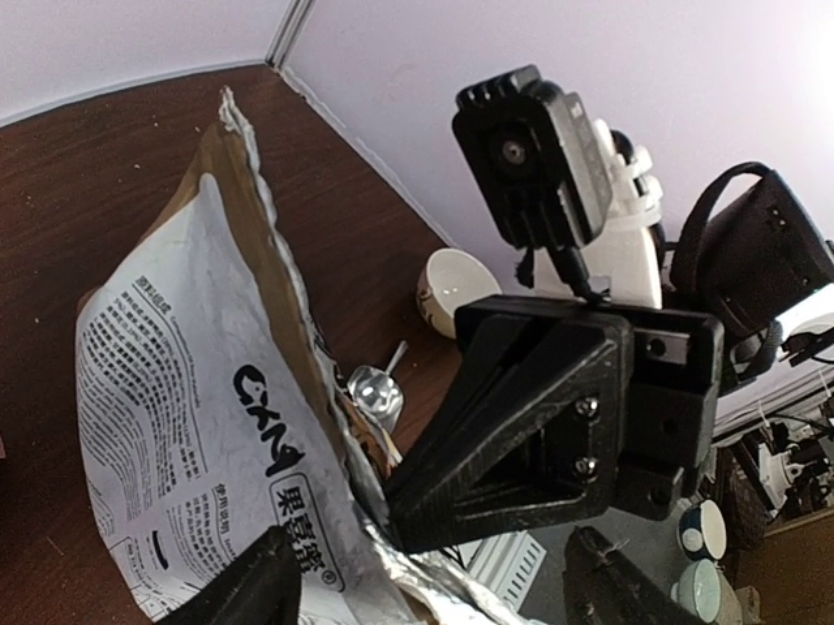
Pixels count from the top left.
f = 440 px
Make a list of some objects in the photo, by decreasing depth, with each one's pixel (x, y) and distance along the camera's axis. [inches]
white bowl: [699, 590]; 19.9 in
metal scoop: [374, 391]; 16.2 in

